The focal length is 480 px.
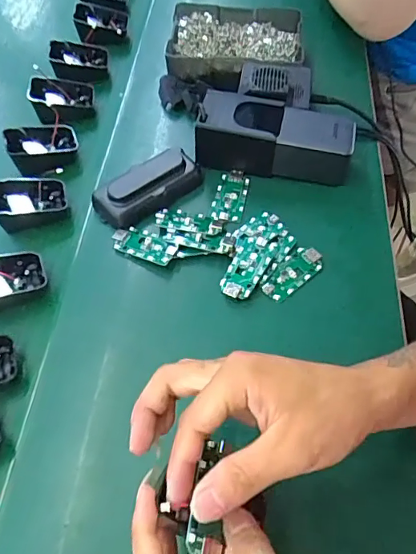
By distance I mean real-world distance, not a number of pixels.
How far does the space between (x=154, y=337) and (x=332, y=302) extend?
6.20 inches

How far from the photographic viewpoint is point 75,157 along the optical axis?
0.532m

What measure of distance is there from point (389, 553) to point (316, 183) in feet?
1.078

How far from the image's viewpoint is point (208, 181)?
19.35 inches

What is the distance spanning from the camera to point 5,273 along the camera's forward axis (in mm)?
435

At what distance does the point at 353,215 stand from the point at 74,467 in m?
0.327

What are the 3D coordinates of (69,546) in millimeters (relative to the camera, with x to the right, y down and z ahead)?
(-90, 176, 328)

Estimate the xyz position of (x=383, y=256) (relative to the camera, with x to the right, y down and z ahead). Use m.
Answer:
(0.166, -0.020, 0.438)

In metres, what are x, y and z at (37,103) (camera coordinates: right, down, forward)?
(-0.188, -0.193, 0.537)

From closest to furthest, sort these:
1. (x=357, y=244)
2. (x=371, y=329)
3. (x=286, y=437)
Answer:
(x=286, y=437)
(x=371, y=329)
(x=357, y=244)

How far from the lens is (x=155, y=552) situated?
242 mm

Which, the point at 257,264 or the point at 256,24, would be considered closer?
the point at 257,264

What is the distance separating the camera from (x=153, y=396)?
11.49 inches

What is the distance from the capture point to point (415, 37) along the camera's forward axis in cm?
62.3

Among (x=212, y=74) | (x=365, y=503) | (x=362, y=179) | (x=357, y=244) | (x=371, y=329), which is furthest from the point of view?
(x=212, y=74)

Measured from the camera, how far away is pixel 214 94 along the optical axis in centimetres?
47.7

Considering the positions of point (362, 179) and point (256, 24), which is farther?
point (256, 24)

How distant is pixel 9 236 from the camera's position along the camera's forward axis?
0.481 metres

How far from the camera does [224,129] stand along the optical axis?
0.457 meters

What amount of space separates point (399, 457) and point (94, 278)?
11.48 inches

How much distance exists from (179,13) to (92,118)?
0.180 meters

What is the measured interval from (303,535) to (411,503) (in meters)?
0.078

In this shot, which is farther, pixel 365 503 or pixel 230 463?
pixel 365 503
